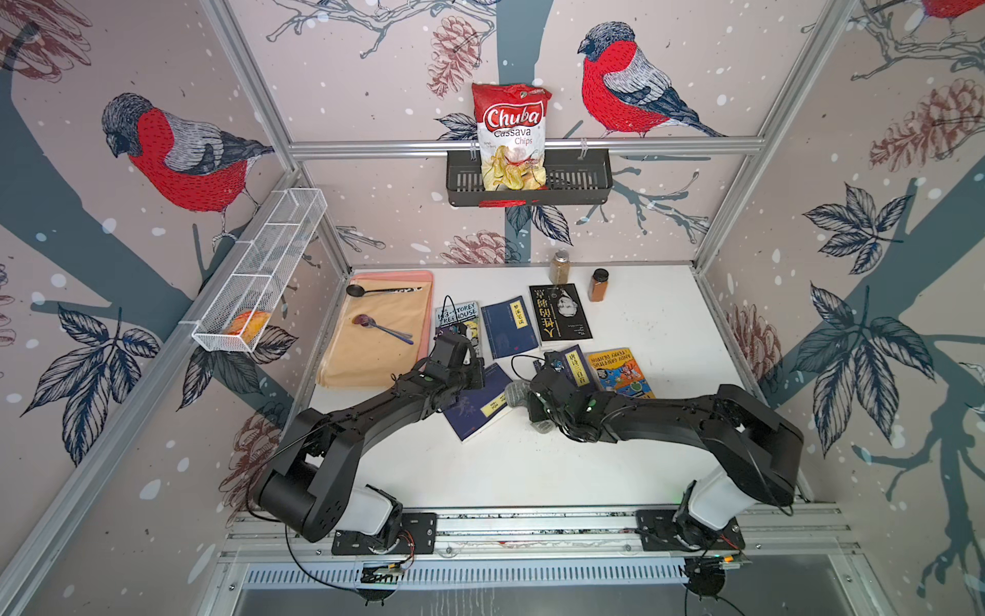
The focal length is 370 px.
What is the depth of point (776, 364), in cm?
94.7
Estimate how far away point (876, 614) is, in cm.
67.6
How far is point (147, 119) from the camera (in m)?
0.604
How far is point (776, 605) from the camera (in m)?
0.673
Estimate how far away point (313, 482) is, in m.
0.432
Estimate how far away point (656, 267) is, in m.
1.232
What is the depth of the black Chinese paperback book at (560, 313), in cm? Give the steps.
Edge pixels: (536, 318), (583, 308)
Real size ~ 14.5 cm
Size in the image = sqrt((583 - 536)**2 + (318 - 308)**2) = 48 px
Depth = focal length * real size / size in the image = 370 * 14.5 / 48 = 111.8 cm
